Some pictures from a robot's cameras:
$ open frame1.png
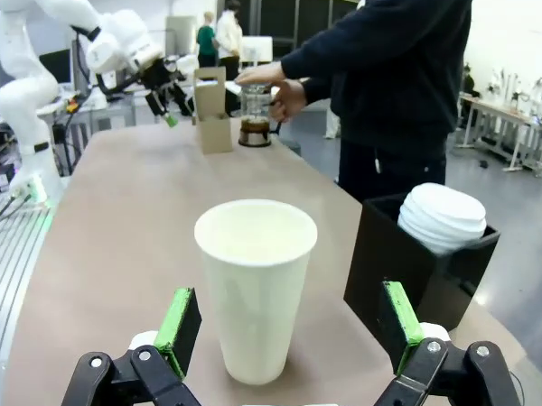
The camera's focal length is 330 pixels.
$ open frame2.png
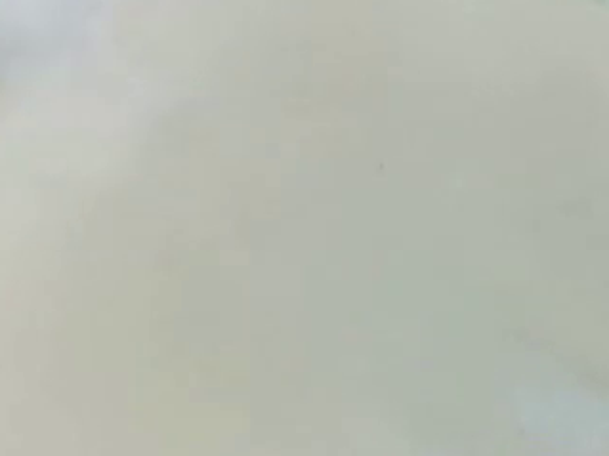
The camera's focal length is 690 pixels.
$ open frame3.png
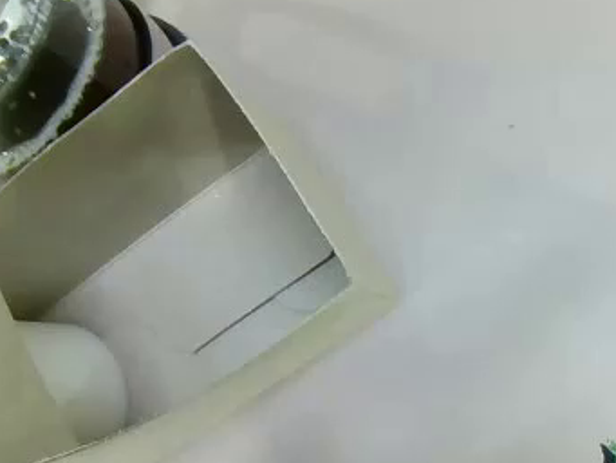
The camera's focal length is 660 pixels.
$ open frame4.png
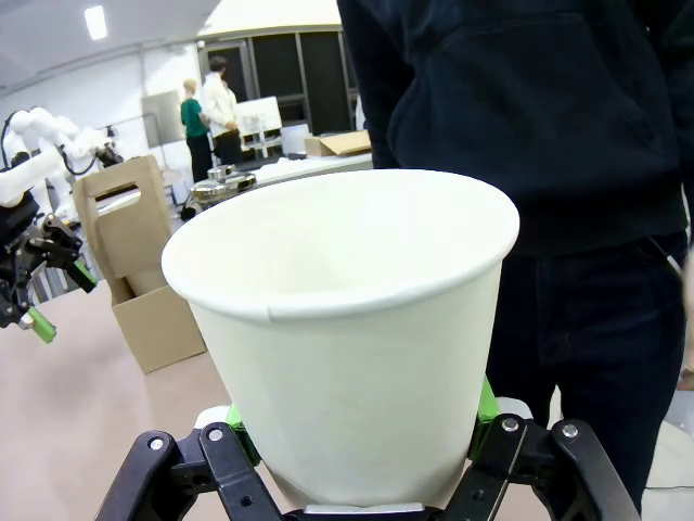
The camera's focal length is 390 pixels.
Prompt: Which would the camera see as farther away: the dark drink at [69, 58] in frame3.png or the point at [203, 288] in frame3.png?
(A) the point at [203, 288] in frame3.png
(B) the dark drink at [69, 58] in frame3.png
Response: A

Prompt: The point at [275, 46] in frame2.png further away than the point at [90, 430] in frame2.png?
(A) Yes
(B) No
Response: A

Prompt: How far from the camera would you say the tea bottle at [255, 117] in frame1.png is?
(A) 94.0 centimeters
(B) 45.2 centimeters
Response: A

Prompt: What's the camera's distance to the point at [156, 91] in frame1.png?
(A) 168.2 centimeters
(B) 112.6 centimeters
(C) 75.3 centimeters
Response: C

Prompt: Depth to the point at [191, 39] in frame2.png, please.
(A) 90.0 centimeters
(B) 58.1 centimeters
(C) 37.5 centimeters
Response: B

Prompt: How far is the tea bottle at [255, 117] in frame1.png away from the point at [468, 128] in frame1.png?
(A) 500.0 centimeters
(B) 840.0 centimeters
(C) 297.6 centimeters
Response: A

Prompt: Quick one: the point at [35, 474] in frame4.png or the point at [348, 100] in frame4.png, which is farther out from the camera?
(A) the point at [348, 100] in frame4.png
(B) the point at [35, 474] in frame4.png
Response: A

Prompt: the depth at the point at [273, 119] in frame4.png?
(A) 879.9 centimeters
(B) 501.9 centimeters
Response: B

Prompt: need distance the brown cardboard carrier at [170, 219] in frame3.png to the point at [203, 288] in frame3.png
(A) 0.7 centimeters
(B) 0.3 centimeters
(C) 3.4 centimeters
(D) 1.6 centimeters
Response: C

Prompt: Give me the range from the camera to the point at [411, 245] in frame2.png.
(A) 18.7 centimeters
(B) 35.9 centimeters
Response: B

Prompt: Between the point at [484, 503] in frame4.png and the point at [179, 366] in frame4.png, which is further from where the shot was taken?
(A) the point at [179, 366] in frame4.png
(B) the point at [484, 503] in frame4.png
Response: A

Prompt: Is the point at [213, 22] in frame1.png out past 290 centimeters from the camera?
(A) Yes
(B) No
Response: A

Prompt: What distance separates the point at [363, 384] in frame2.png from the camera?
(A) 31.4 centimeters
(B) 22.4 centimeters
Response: A

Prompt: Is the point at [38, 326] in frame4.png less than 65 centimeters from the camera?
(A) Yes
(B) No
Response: A

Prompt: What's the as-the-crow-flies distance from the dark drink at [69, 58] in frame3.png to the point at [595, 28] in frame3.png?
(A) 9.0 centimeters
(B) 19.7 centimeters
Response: B

